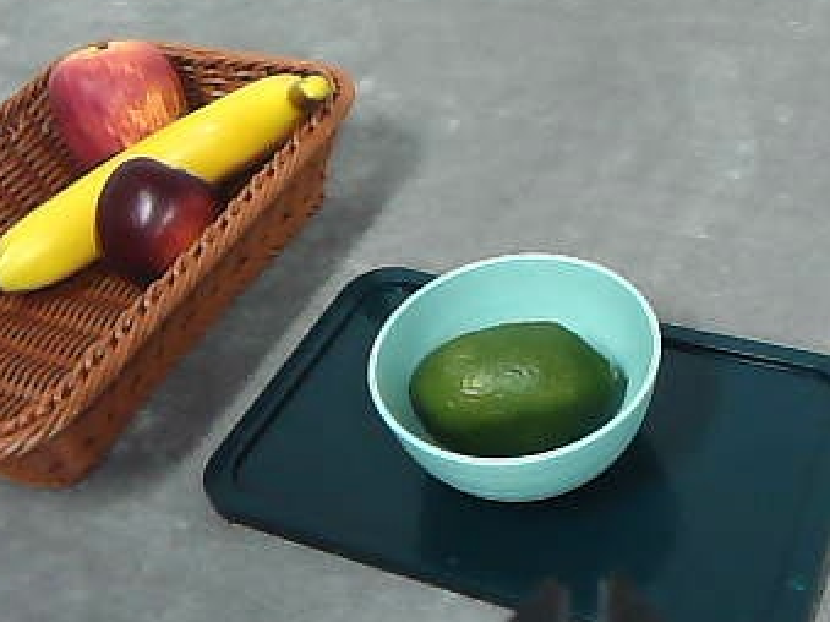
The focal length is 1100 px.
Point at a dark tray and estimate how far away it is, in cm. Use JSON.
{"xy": [718, 513], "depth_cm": 45.3}
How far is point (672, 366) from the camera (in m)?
0.52
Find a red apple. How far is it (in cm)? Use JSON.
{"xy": [113, 91], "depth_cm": 59.9}
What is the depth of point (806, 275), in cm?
55.3
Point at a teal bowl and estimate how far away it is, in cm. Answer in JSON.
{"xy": [522, 287], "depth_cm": 49.4}
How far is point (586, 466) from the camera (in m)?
0.44
